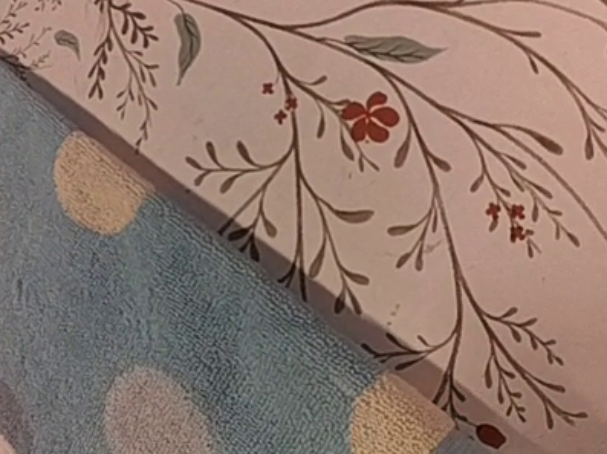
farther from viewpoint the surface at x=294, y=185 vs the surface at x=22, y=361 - The surface at x=22, y=361
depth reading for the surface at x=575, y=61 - 12.6 centimeters
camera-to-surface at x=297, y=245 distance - 15.0 centimeters
